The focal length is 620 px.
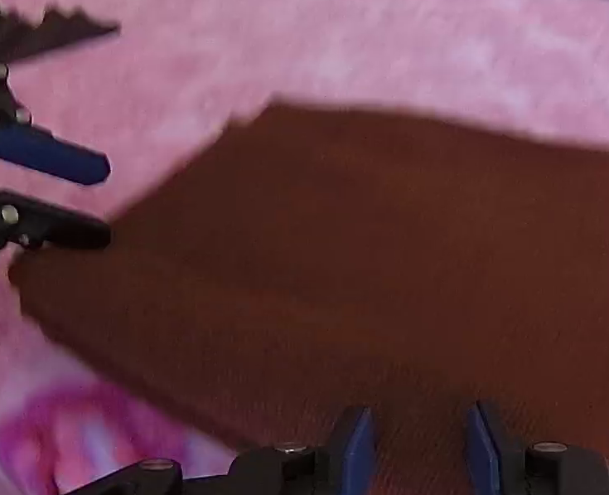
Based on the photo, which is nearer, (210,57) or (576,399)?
(576,399)

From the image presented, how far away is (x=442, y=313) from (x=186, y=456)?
10.5 centimetres

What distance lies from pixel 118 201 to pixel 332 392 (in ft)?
0.748

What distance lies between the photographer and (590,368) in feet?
0.601

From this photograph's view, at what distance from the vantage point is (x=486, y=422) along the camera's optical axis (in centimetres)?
11.7

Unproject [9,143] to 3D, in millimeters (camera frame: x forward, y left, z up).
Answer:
(243, 128, 45)

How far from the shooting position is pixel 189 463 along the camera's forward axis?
0.682 ft

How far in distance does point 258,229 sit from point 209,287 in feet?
0.141

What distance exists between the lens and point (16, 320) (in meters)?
0.273

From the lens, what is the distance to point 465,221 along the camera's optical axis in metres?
0.264

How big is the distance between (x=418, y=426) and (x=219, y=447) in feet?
0.282

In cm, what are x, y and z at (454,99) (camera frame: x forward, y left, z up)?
(48.9, -12.1, 12.3)

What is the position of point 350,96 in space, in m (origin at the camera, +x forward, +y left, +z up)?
(0.493, -0.035, 0.123)

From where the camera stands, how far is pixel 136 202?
28.5cm

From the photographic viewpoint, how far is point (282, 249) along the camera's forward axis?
0.252 m

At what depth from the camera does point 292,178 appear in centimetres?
29.8

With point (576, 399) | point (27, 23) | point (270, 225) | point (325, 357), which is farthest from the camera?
point (27, 23)

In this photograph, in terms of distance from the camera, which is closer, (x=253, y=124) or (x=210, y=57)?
(x=253, y=124)

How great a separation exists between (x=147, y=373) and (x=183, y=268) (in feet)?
0.156

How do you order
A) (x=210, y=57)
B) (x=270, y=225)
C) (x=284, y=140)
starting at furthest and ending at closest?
(x=210, y=57)
(x=284, y=140)
(x=270, y=225)

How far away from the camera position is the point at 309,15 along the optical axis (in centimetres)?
71.3

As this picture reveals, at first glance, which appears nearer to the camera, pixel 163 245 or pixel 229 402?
pixel 229 402

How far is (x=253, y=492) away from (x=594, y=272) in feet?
0.637
